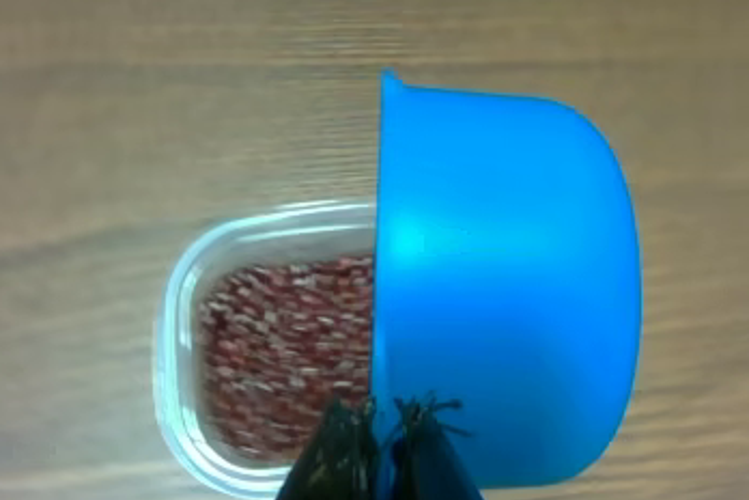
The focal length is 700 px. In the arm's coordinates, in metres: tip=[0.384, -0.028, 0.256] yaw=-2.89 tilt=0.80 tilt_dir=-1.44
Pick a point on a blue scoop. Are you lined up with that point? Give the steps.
Blue scoop: pixel (504, 248)
Where the gripper would land if it went straight down: (328, 452)
Error right in the picture ≈ 0.016 m
Error up in the picture ≈ 0.028 m
Picture right, in the arm's axes = (cos(yaw), sin(yaw)) = (cos(-2.89), sin(-2.89)) = (-0.969, -0.249)
Picture up, in the arm's axes = (-sin(yaw), cos(yaw)) = (0.249, -0.969)
Move = error right * picture right + error up * picture up = 0.016 * (-0.969, -0.249) + 0.028 * (0.249, -0.969) = (-0.009, -0.031) m
Target = tip + move = (0.384, -0.028) + (-0.009, -0.031) = (0.375, -0.059) m
Distance to move = sqrt((-0.009)^2 + (-0.031)^2) = 0.032 m
Lined up (within 0.02 m)? 0.032 >= 0.02, so no
